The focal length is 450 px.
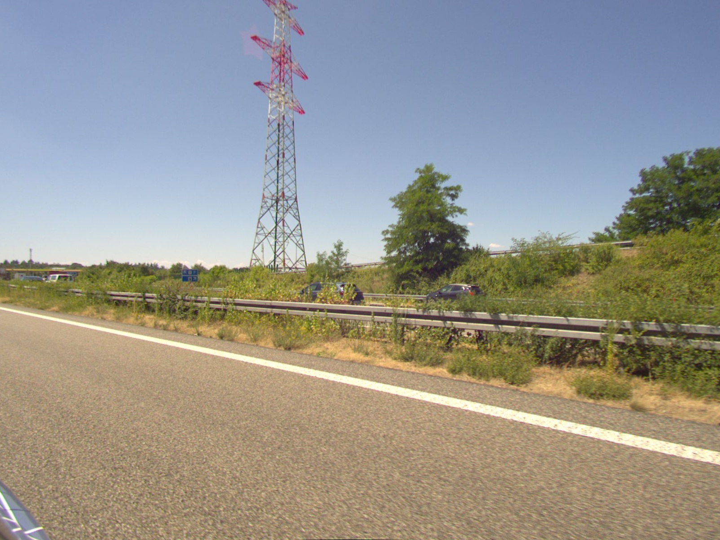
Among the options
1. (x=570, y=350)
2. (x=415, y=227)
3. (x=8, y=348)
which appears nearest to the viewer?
(x=570, y=350)

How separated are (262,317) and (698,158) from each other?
42.9 m

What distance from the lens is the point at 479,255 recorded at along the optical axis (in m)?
39.5

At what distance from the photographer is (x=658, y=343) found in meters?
6.06

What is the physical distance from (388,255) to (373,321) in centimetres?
3236

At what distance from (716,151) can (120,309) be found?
4578cm

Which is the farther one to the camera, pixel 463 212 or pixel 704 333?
pixel 463 212

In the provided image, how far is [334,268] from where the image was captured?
51964 mm

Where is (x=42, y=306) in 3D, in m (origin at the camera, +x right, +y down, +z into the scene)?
(-14.54, 1.62, 20.34)

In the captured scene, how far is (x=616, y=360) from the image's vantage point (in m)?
6.04

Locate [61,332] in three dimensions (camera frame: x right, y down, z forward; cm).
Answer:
(-816, 166, 1217)

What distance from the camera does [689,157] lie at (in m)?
38.9

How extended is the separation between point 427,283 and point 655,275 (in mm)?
16583

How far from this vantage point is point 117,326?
13455 mm

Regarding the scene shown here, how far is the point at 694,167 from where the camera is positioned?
38.6 m

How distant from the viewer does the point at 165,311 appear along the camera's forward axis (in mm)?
14909

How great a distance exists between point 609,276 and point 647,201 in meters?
14.4

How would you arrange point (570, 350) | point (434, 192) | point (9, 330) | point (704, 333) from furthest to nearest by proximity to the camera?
point (434, 192)
point (9, 330)
point (570, 350)
point (704, 333)

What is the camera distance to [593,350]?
23.3 ft

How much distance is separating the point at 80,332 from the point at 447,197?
33461 millimetres

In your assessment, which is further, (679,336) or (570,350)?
(570,350)

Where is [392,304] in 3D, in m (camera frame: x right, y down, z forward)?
(0.70, 0.74, 9.80)

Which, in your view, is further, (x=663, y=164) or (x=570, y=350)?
(x=663, y=164)
